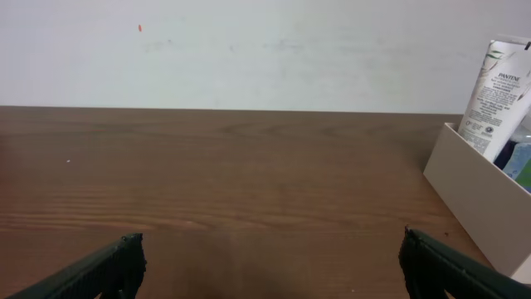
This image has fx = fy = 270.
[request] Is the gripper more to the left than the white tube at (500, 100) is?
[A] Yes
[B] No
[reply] [A] Yes
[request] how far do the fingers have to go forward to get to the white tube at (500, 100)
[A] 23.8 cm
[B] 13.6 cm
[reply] [A] 23.8 cm
